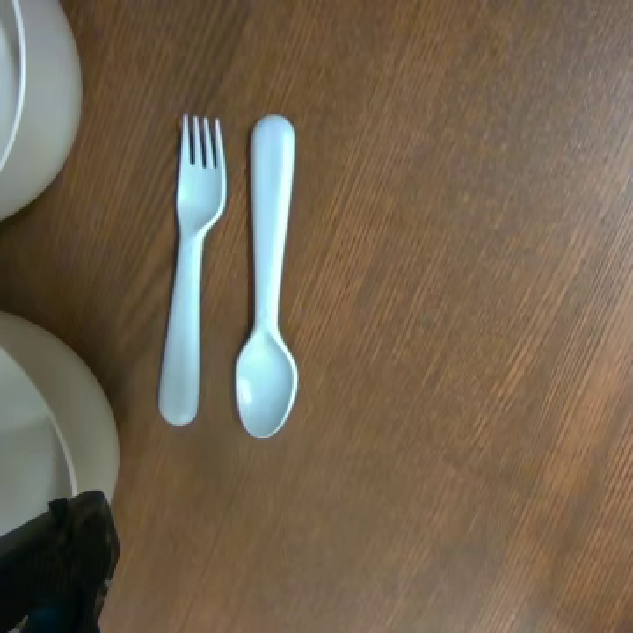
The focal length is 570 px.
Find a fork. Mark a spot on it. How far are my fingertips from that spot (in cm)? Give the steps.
Where the fingertips would meet: pixel (387, 523), depth ≈ 9.5 cm
Fork: pixel (201, 196), depth ≈ 28.9 cm
Ahead = object depth - fingertip depth = 28.9 - 9.5 = 19.4 cm
Right of the fingertips ≈ -9.5 cm
Down from the fingertips ≈ -9.5 cm
Total distance = √(ahead² + right² + down²) = √(19.4² + (-9.5)² + (-9.5)²) = 23.6 cm
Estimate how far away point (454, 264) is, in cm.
28.2
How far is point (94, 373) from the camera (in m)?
0.318
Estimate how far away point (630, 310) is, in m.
0.275
